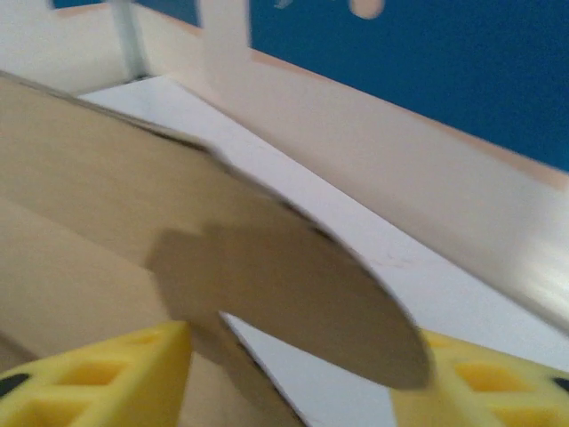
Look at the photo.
Work out which of the surface at (211, 223) and the surface at (300, 398) is closer to the camera. Return JSON.
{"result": "surface at (211, 223)"}
Let me know the depth of the surface at (194, 114). Use centimeters. Return JSON.
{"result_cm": 61.4}
What depth does the camera see the surface at (50, 86) at? Use centimeters. Return JSON.
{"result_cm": 70.0}
Tell me the distance from the camera to the surface at (268, 282). Use centimeters. Return JSON.
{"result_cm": 7.2}
